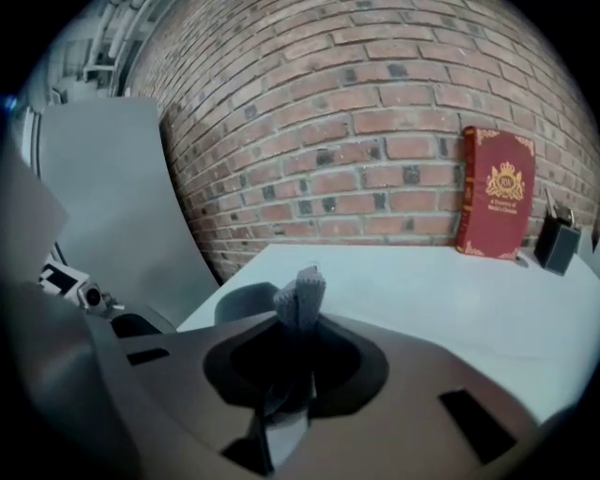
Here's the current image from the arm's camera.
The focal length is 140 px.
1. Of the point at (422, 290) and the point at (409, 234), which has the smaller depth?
The point at (422, 290) sits closer.
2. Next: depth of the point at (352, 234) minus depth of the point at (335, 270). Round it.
By about 6 centimeters.
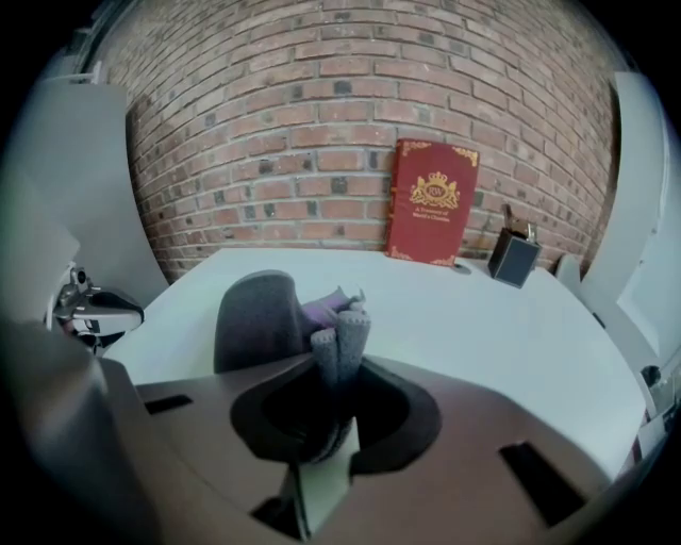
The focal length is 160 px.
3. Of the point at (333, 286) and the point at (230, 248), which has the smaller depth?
The point at (333, 286) sits closer.
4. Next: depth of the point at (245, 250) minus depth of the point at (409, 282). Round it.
By about 14 centimeters.
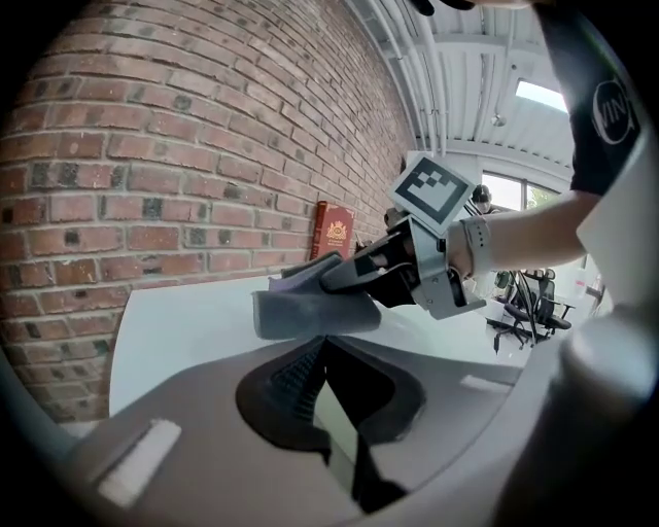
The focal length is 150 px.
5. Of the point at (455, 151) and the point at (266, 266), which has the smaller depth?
The point at (266, 266) sits closer.
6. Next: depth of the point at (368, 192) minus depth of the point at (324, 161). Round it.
By about 38 centimeters.
